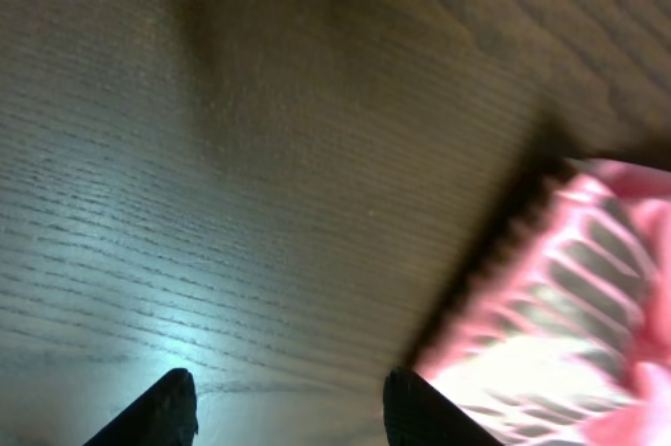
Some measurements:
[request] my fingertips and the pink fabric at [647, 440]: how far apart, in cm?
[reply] The pink fabric at [647, 440] sits 24 cm from the gripper's fingertips.
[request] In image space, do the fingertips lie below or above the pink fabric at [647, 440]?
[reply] In the picture, the fingertips are above the pink fabric at [647, 440].
